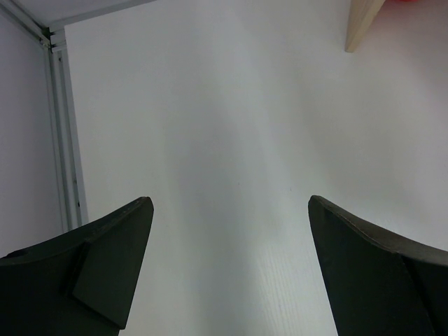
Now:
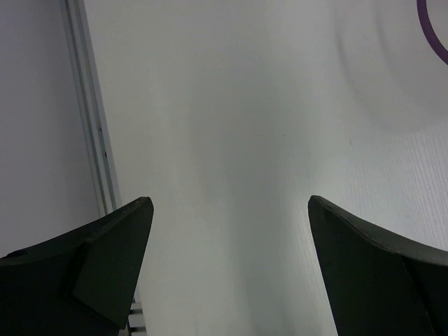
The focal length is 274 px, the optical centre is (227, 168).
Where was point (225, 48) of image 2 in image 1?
[189, 116]
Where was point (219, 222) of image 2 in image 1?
[184, 263]
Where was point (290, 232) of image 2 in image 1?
[246, 268]
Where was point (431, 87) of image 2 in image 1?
[344, 147]
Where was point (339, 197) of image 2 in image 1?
[285, 234]
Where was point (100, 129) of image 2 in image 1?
[75, 181]
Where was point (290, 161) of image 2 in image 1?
[244, 205]
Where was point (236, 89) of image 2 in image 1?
[198, 147]
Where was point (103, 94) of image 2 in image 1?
[82, 150]
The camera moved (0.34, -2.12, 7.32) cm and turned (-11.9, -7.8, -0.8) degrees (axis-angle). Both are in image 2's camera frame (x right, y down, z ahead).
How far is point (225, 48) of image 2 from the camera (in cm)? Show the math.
Match in image 1: (189, 116)
Lens distortion: small
Corrected for the turn = (189, 116) rotated by (11.9, 7.8, 0.8) degrees = (227, 54)
Shift in y = 54 - 48 = 6 px, too small to triangulate
Depth ≈ 39.2 cm
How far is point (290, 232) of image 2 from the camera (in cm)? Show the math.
Match in image 1: (246, 268)
Lens distortion: small
Corrected for the turn = (246, 268) rotated by (11.9, 7.8, 0.8) degrees = (281, 209)
Shift in y = 209 - 232 = -23 px
Pixels from centre = 209 - 168 = 41 px
Depth = (focal length × move down - pixels from centre × move ahead) / shift = (274 × (-2.12) - 41 × 7.32) / (-23) = (-580.88 - 300.12) / (-23) = -881 / (-23) = 38.3 cm
